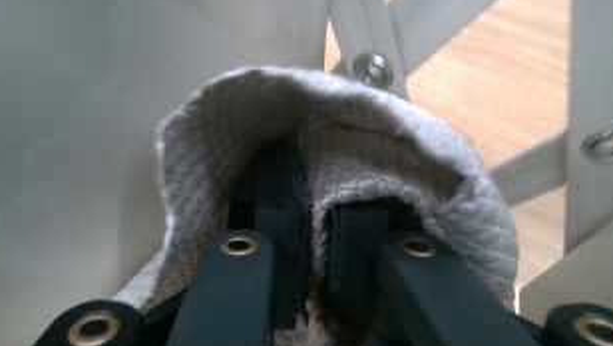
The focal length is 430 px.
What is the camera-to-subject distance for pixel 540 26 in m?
0.254

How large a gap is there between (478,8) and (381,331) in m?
0.060

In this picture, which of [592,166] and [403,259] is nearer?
[403,259]

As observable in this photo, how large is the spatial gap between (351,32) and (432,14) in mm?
17

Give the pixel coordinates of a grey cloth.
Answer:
[444,195]

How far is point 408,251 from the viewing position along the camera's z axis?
0.072 metres

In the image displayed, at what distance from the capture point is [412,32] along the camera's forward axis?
8.9 cm

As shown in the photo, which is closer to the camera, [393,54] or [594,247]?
[393,54]

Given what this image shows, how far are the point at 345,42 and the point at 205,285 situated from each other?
2.13 inches

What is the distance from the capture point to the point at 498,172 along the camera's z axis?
0.313ft

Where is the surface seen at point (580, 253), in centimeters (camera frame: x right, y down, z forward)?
(7.1, 2.1, 12.0)

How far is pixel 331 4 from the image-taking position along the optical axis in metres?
0.091

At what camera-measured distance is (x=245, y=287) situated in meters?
0.061

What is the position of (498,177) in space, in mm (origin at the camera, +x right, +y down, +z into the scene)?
(40, 1, 96)

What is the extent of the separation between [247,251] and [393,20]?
0.178 ft

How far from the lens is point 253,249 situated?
0.070 metres

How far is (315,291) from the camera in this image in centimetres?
8.9

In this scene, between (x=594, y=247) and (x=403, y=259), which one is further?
(x=594, y=247)
